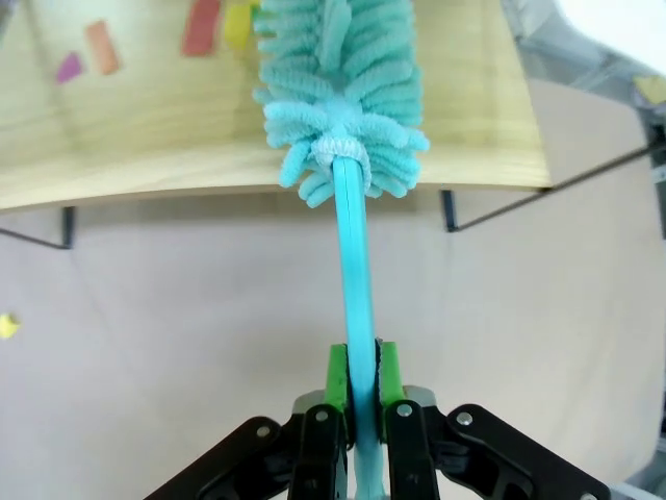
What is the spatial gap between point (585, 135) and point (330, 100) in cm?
47.0

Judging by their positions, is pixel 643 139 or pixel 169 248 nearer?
pixel 169 248

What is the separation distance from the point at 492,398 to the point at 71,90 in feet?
1.537

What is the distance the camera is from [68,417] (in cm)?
29.8

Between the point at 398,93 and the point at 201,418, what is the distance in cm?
32.5

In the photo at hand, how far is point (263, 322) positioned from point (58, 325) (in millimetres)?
219

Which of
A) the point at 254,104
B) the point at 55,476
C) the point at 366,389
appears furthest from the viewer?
the point at 55,476

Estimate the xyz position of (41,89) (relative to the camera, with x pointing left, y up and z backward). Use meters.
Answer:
(0.196, 0.116, -0.170)

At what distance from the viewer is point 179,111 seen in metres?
0.185

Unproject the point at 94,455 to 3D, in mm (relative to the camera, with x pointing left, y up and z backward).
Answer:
(259, -199, -300)

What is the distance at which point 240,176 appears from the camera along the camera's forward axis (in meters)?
0.187

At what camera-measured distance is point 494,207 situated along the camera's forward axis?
1.287ft

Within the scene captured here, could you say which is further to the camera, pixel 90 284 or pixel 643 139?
pixel 643 139

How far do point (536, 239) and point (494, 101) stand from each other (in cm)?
23.6

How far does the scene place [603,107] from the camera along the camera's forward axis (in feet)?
1.440

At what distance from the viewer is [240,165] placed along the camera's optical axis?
18.7cm

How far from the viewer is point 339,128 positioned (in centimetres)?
13.1

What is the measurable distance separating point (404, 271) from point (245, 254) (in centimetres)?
15.5

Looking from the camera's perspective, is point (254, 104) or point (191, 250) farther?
point (191, 250)

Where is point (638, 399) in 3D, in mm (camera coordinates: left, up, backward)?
(-456, -204, -421)

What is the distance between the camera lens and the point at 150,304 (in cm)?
32.5

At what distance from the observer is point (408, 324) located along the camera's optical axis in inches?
14.39

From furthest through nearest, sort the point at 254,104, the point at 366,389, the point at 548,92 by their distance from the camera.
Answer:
the point at 548,92, the point at 254,104, the point at 366,389
